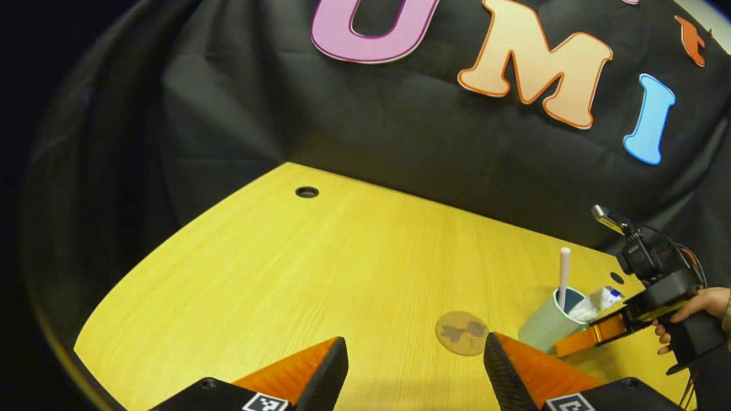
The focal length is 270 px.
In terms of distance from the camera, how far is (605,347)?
272mm

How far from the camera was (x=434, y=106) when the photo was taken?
0.54 metres

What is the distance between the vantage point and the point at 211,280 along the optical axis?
0.35m

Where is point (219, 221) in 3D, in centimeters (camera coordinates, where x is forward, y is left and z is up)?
(47.4, 29.0, -2.7)

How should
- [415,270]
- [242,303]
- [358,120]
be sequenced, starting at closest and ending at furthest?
[242,303]
[415,270]
[358,120]

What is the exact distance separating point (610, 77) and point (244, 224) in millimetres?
879

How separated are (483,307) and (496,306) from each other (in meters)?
0.03

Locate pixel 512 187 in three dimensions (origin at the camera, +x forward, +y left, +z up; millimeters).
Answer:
(583, -352, 57)

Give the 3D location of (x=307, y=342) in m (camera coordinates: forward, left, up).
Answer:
(0.288, 0.079, -0.186)

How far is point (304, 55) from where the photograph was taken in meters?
0.54

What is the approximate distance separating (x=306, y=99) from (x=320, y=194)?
26.8 centimetres

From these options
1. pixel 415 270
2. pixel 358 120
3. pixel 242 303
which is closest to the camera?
pixel 242 303

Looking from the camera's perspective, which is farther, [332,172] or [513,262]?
[332,172]

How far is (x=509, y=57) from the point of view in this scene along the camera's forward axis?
1.429ft

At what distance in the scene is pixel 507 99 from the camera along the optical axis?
485 millimetres

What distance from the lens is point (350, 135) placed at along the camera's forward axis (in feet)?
2.06

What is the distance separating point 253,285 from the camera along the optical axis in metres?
0.36

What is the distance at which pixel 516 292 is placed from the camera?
408 mm

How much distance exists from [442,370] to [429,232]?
1.100ft

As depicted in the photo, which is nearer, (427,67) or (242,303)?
(242,303)

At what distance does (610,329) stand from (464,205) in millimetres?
493

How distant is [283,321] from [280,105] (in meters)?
0.57

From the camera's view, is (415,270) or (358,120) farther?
(358,120)
